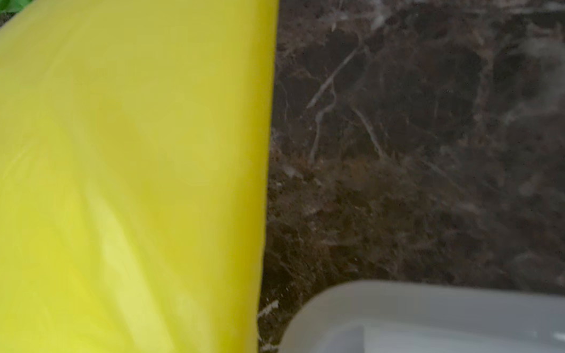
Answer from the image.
Depth reading at the spot at pixel (550, 269)? 201 millimeters.
Estimate the distance between the camera and the spot at pixel (506, 45). 220 millimeters.
Give me the depth of the spot at pixel (551, 130). 209 millimeters.
Compare the spot at pixel (469, 193) with the spot at pixel (288, 49): which one is closer to the camera? The spot at pixel (469, 193).
